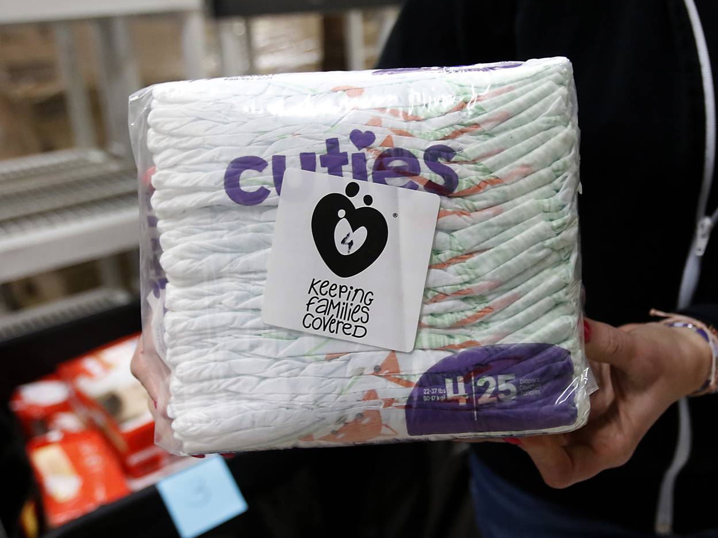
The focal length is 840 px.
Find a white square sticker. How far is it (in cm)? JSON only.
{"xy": [349, 259], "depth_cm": 41.2}
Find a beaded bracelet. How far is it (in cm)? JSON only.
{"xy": [715, 351], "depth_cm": 49.5}
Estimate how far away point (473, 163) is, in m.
0.418
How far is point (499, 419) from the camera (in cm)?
42.4
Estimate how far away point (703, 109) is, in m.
0.513
